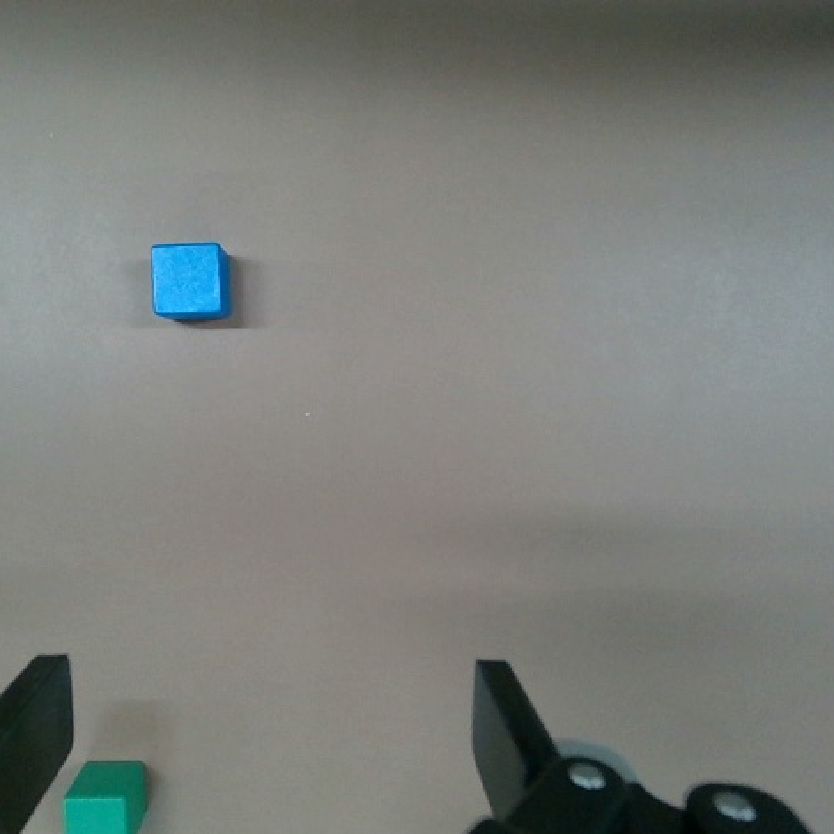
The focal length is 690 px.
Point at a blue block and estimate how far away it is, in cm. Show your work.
Position in the image: (188, 273)
Edges: (154, 283), (230, 280)
Apparent span = √((230 − 154)² + (283 − 280)²) = 76 px
Physical span ≈ 5.4 cm
Distance = focal length × physical span ÷ apparent span = 690 × 5.4 ÷ 76 = 49.0 cm
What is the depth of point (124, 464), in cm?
54.7
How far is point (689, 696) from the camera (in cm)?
56.0
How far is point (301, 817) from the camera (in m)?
0.574
